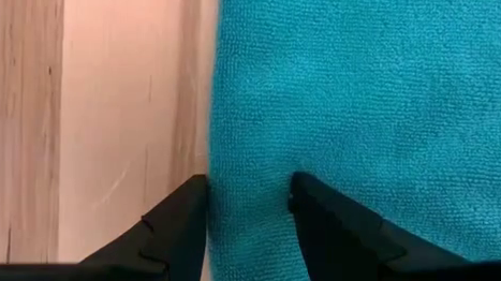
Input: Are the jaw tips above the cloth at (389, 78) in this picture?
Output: No.
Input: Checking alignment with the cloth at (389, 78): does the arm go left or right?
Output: Right, as far as I can tell.
